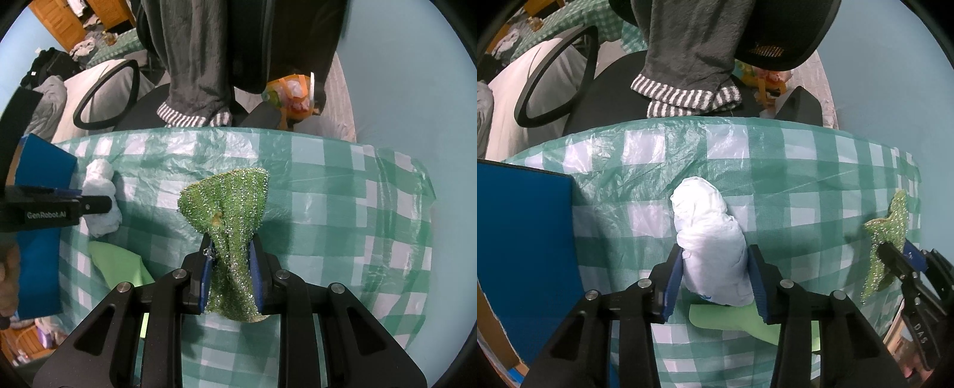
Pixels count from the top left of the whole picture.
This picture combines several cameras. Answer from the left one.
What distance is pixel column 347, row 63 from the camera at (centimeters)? 45.9
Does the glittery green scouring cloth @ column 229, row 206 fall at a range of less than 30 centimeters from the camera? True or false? true
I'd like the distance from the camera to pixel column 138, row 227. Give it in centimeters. 18.7
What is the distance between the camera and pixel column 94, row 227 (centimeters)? 16.0
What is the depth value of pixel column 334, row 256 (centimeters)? 14.9
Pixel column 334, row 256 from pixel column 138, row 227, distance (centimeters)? 20.8
